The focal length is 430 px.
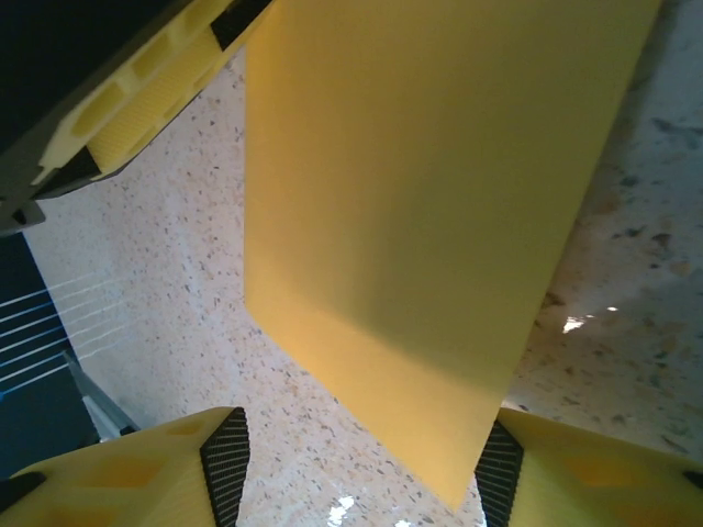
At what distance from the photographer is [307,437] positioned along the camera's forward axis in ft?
0.58

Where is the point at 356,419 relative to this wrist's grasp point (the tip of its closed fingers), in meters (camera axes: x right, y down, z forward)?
(0.000, 0.017, 0.054)

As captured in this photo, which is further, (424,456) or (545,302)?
(424,456)

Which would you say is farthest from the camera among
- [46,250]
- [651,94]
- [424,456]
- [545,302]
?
[46,250]

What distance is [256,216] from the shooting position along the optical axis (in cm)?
14.1

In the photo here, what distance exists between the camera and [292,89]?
10.9 cm

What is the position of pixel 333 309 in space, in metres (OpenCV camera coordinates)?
(-0.006, 0.012, 0.129)

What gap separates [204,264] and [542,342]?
0.14 meters

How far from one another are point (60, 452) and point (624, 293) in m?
0.74

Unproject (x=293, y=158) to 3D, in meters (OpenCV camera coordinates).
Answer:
(-0.016, -0.030, 0.118)

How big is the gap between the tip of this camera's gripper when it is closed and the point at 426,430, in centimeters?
3.4

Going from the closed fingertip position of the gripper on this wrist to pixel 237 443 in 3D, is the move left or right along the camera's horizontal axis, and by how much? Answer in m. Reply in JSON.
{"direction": "left", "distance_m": 0.025}

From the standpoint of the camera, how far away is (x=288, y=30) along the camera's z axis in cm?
10.2

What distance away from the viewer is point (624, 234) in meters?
0.07

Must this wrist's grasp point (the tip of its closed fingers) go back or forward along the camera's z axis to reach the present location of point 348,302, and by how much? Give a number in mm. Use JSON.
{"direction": "forward", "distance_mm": 29}

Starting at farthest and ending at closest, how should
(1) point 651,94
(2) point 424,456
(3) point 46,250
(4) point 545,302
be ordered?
(3) point 46,250 → (2) point 424,456 → (4) point 545,302 → (1) point 651,94

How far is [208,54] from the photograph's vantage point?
98mm

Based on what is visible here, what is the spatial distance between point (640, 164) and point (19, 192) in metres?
0.09

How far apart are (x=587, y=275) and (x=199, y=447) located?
0.241 ft

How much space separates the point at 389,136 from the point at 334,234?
0.108 ft

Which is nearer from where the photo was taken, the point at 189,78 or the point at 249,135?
the point at 189,78

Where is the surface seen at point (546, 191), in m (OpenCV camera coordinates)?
(0.034, -0.013, 0.075)

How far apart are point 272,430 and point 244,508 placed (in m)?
0.12

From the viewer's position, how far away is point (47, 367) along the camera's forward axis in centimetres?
56.2

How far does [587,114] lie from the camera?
0.219ft

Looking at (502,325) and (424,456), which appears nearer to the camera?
(502,325)

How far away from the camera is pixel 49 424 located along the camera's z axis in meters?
0.58
